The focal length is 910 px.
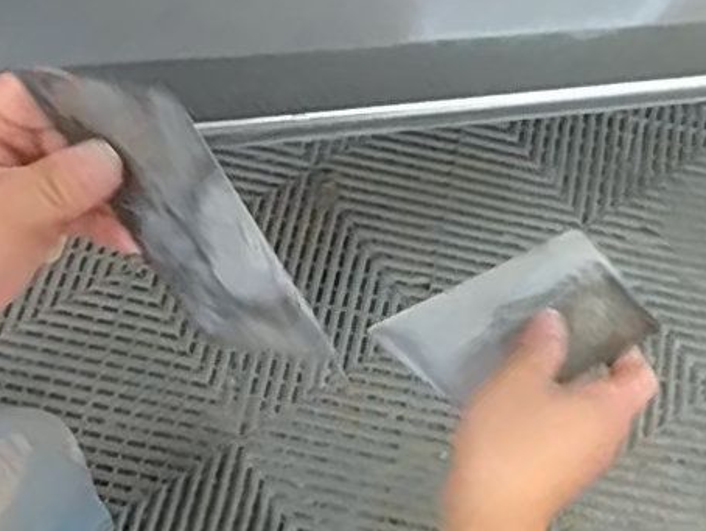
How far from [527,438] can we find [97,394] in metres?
0.566

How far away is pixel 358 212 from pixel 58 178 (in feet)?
2.019

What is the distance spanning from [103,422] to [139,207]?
0.561 meters

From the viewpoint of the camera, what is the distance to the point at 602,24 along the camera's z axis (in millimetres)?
526

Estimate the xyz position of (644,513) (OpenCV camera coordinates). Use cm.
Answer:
(26.8, 22.7, 83.6)

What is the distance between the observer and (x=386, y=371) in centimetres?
87.6

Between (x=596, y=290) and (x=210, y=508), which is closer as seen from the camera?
(x=596, y=290)

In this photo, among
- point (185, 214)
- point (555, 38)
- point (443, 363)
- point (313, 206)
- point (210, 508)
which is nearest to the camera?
point (185, 214)

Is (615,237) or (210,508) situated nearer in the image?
(210,508)

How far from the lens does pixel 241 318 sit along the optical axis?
0.355 metres

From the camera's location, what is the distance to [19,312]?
883 millimetres

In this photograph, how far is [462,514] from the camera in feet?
1.278

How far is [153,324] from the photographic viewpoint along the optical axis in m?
0.888

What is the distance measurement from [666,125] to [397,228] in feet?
1.045

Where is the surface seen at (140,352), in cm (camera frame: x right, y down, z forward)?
(-20.3, 8.3, 88.1)

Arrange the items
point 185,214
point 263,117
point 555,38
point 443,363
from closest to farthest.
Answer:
point 185,214, point 443,363, point 555,38, point 263,117

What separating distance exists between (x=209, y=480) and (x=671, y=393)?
44.6 cm

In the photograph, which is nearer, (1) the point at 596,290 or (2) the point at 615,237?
(1) the point at 596,290

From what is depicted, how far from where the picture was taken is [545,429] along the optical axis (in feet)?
1.302

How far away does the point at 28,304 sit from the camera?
0.885 meters

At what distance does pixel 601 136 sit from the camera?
3.195ft

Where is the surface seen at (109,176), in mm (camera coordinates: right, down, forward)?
(-87, -32, 328)

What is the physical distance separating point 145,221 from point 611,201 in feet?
2.285
